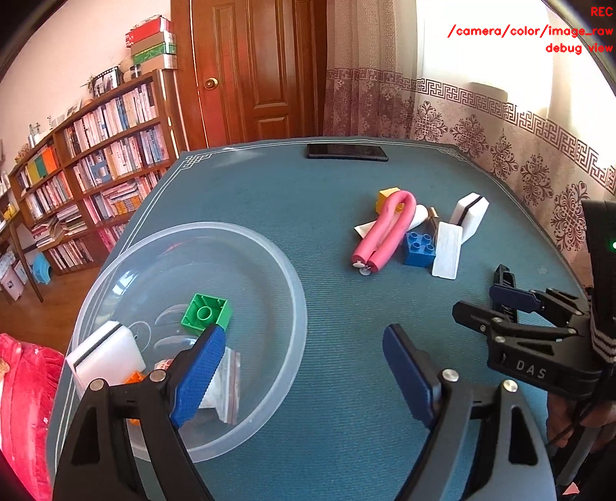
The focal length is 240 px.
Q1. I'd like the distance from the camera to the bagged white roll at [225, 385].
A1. 13.7 cm

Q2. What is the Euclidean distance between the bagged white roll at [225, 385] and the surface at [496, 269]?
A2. 30.9 cm

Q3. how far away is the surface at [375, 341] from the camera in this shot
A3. 17.7 cm

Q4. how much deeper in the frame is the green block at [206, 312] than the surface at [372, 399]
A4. 3.2 cm

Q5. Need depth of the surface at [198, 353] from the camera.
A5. 8.2 cm

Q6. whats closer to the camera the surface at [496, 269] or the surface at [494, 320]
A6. the surface at [494, 320]

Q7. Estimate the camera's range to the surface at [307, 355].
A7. 17.2 cm

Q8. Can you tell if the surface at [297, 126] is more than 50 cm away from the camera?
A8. yes

